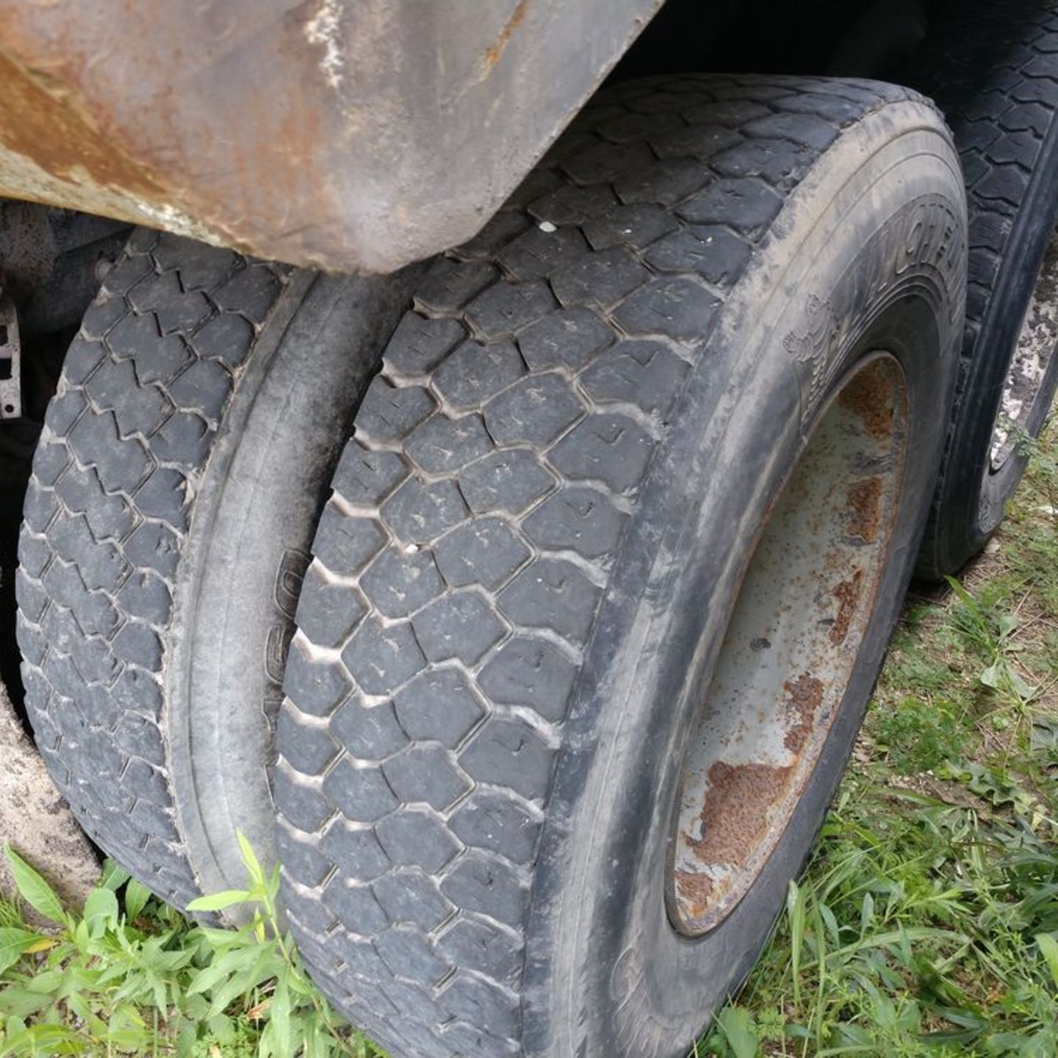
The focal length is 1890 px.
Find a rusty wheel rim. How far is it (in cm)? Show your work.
Position in the image: (790, 645)
Edges: (688, 933), (887, 357)
Span in the image = sqrt((887 - 688)^2 + (933 - 357)^2) = 609 px
Actual span: about 56.0 cm
Distance from the camera = focal length * actual span / span in the image = 1890 * 56.0 / 609 = 173.8 cm
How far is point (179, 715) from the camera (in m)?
1.466
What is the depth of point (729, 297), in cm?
125.1
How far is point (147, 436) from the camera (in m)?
1.442
